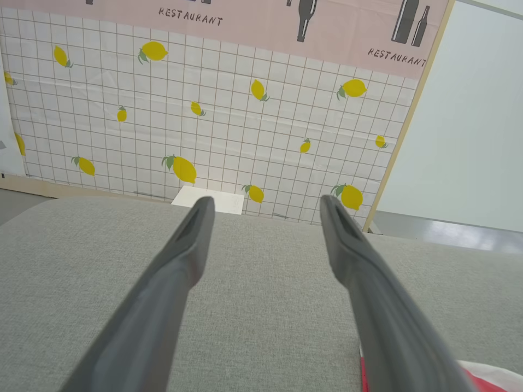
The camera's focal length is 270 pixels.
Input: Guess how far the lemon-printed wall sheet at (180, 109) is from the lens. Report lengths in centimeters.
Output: Approximately 82.1 centimeters.
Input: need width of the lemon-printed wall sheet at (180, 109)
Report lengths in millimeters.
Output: About 461 millimeters.
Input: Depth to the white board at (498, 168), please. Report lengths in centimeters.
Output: The white board at (498, 168) sits about 106.5 centimeters away.
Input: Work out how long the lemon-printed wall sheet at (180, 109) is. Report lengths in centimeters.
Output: 123.4 centimeters, roughly.
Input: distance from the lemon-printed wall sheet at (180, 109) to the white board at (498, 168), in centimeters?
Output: I'd say 126.7 centimeters.
